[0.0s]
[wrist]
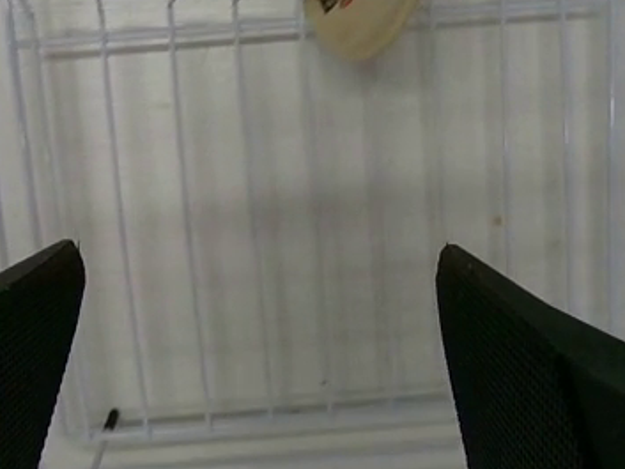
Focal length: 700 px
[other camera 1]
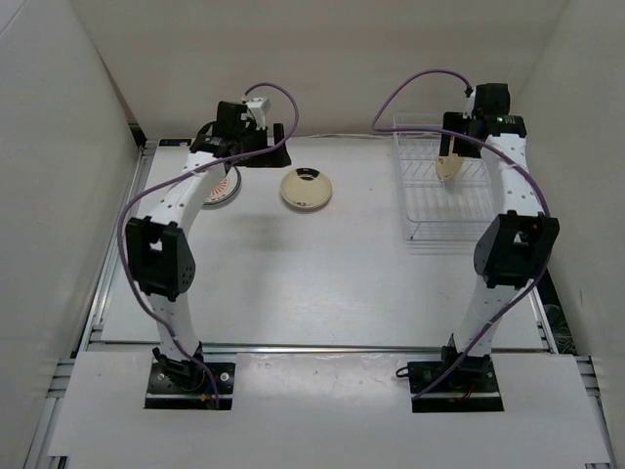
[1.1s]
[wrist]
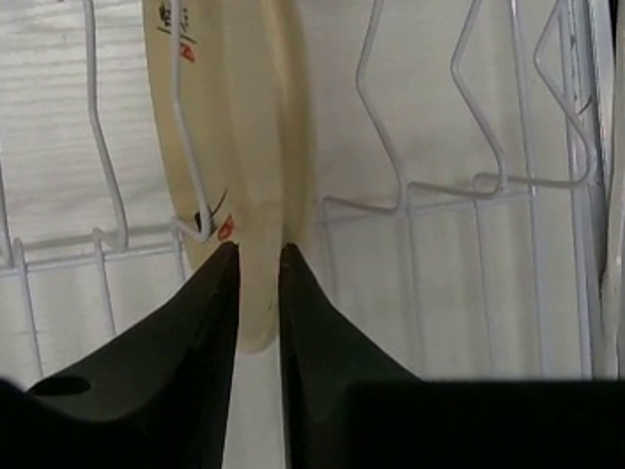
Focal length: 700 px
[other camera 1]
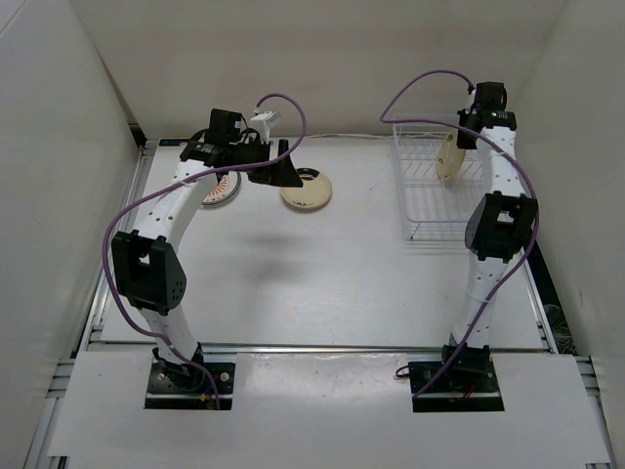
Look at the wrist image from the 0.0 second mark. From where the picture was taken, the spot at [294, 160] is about 34.4 centimetres away.
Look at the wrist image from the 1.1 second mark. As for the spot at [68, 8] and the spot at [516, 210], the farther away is the spot at [516, 210].
